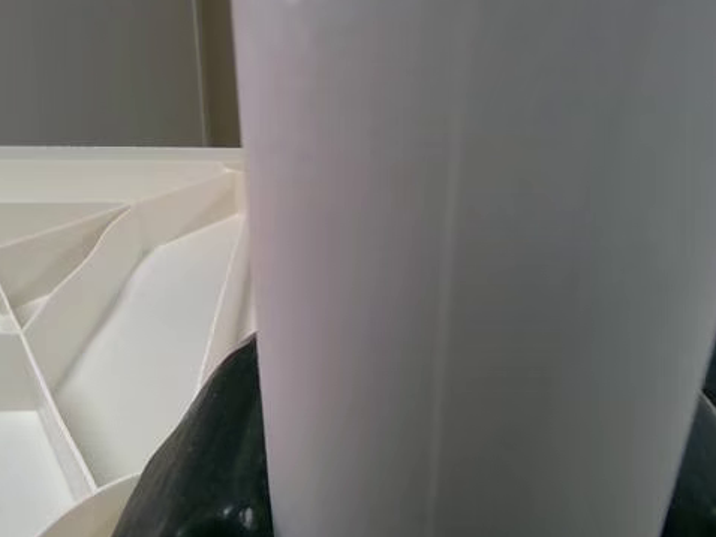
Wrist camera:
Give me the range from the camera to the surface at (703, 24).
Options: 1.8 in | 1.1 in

1.8 in

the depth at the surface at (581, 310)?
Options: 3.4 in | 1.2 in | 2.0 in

2.0 in

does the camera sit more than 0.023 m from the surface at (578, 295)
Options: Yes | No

Yes

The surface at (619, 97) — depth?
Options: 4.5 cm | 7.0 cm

4.5 cm

